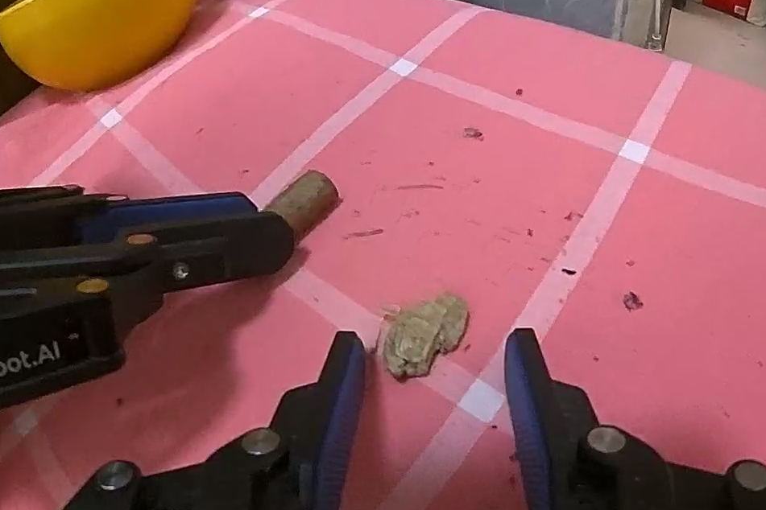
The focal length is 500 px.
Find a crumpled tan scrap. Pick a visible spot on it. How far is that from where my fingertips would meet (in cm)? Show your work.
Where the fingertips would meet: pixel (433, 361), depth ≈ 12.9 cm
Crumpled tan scrap: pixel (427, 333), depth ≈ 12.6 cm
Ahead = object depth - fingertip depth = 12.6 - 12.9 = -0.3 cm
Right of the fingertips ≈ -0.2 cm
Down from the fingertips ≈ -0.9 cm
Total distance = sqrt(ahead^2 + right^2 + down^2) = sqrt((-0.3)^2 + (-0.2)^2 + (-0.9)^2) = 1.0 cm
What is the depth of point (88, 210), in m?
0.130
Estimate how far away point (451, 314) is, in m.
0.131
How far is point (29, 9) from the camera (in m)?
0.165
